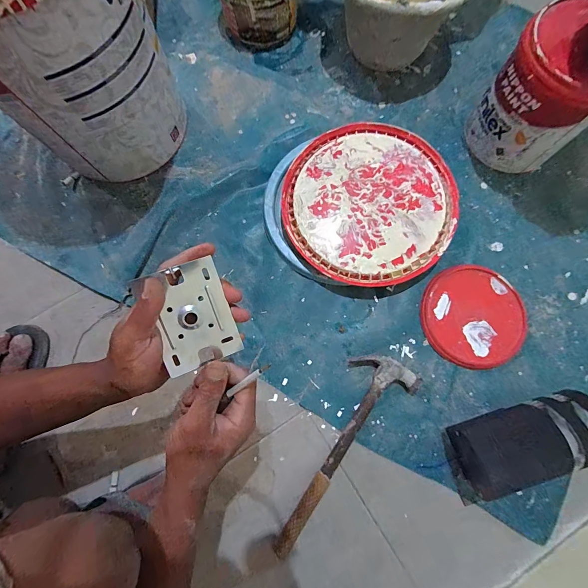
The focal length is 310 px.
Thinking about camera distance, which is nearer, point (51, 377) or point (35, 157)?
point (51, 377)

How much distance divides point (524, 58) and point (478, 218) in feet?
0.807

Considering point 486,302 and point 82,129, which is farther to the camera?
point 486,302

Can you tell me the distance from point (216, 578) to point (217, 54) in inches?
38.96

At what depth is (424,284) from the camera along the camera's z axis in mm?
566

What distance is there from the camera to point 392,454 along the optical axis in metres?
0.513

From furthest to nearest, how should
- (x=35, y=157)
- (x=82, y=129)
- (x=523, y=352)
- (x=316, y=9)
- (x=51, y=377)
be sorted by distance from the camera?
(x=316, y=9) → (x=35, y=157) → (x=523, y=352) → (x=82, y=129) → (x=51, y=377)

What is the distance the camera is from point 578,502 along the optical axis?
19.94 inches

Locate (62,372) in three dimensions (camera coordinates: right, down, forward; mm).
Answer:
(-226, 76, 304)

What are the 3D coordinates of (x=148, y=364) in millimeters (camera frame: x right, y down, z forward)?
(-135, 65, 289)

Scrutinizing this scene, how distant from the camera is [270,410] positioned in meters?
0.531

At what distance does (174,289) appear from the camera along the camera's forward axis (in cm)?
30.5

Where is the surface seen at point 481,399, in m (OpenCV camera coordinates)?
(0.316, 0.177, 0.524)

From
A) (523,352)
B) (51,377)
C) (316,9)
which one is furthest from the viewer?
(316,9)

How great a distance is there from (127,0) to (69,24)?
0.102 m

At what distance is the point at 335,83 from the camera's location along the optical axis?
66.8cm

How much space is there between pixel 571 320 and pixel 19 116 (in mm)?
956

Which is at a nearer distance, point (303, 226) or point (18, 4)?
point (18, 4)

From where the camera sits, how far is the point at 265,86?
26.21 inches

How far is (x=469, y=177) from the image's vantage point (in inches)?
24.31

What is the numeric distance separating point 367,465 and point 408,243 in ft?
1.240

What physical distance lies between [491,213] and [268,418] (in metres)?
0.565

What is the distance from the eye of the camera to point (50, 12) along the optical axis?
0.338 m
